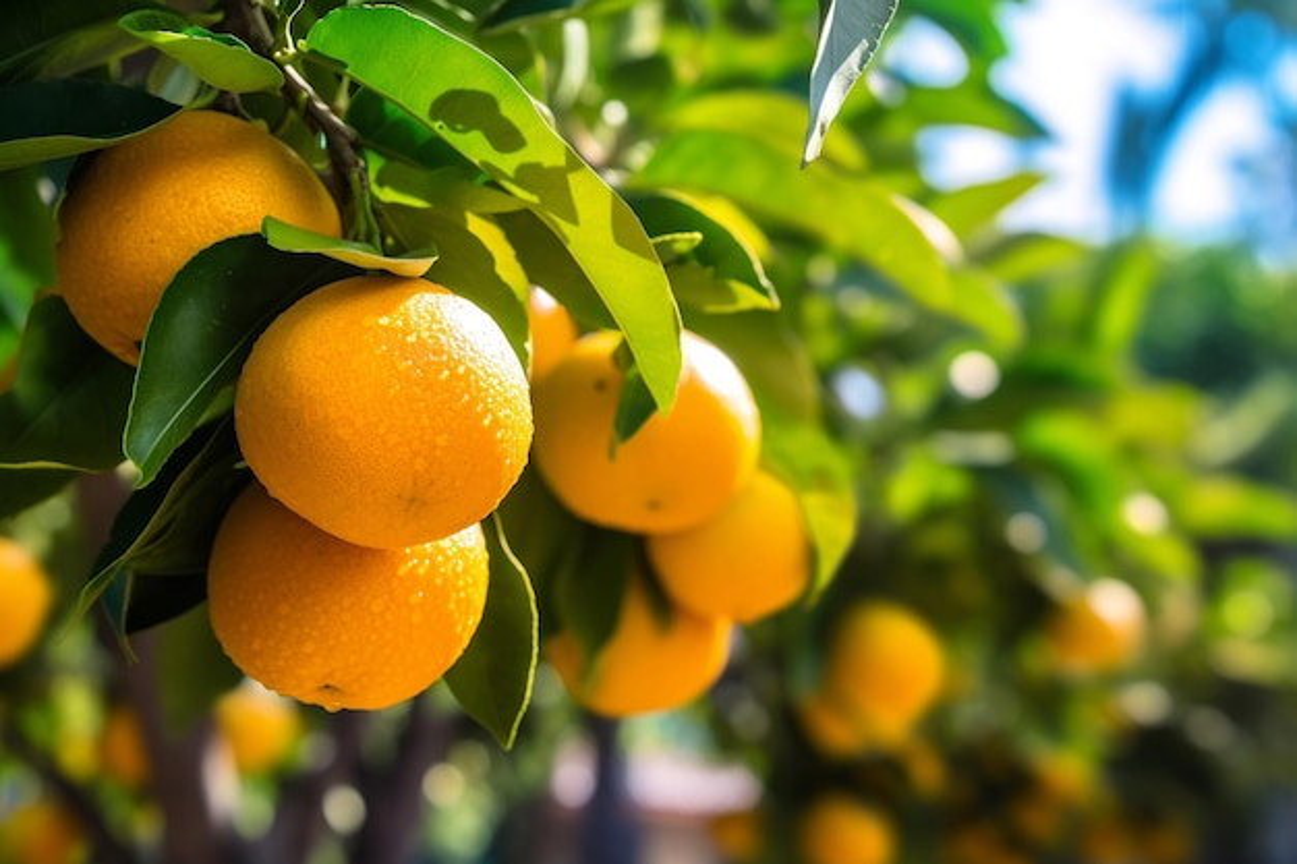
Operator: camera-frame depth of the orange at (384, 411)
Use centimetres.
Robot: 47.5 centimetres
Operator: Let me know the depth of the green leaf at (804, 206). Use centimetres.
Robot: 71.4 centimetres
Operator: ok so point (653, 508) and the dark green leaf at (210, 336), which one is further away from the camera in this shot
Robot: point (653, 508)
